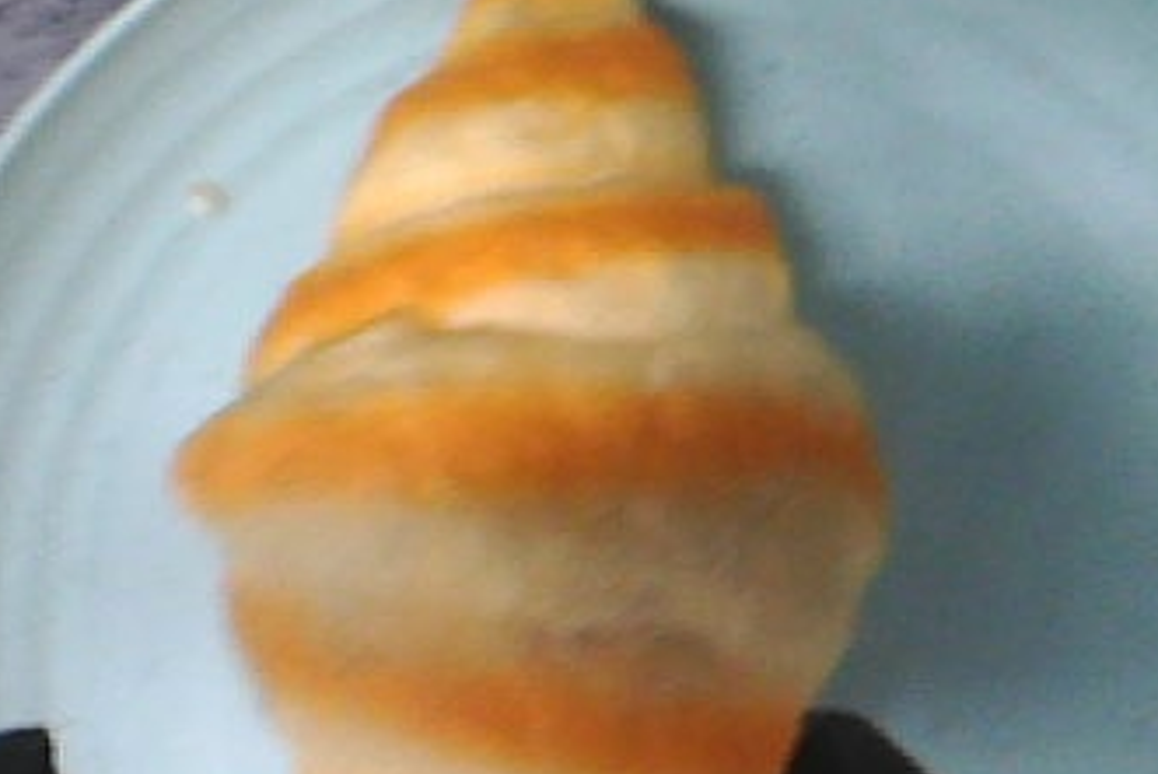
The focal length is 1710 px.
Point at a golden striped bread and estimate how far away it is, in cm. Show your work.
Position in the image: (537, 481)
Edges: (275, 705), (884, 484)
Apparent span = √((884 − 275)² + (705 − 484)²) = 648 px
Real span ≈ 7.7 cm
Depth = focal length × real span ÷ apparent span = 1710 × 7.7 ÷ 648 = 20.3 cm
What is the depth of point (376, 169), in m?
0.21
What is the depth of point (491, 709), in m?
0.19
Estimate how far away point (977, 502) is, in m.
0.23
